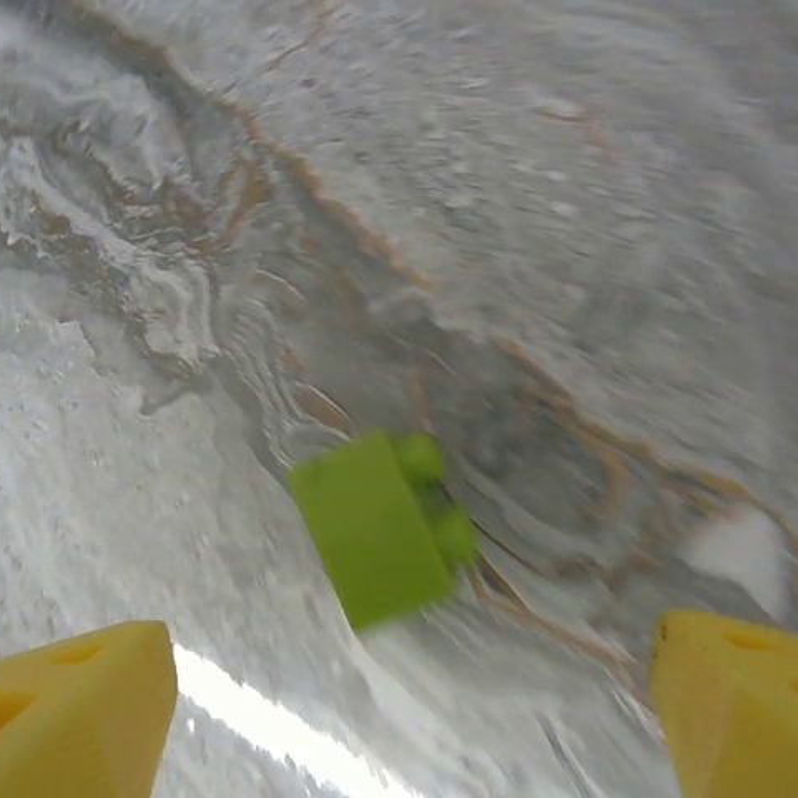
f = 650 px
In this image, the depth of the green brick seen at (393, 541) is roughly 11.2 centimeters.
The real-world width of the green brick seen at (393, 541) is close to 2.6 centimeters.
